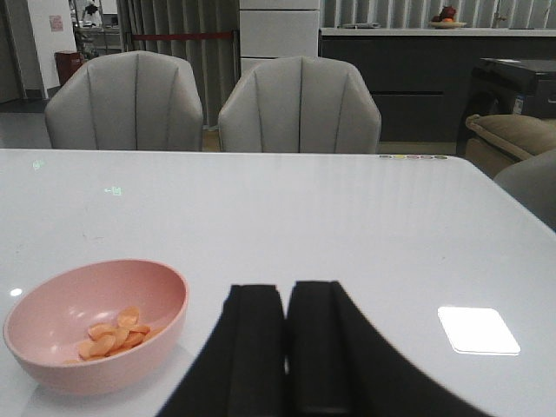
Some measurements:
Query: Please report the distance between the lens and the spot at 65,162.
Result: 85.6 cm
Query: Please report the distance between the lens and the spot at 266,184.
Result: 75.4 cm
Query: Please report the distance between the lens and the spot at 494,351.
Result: 37.8 cm
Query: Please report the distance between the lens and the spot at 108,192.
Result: 71.6 cm
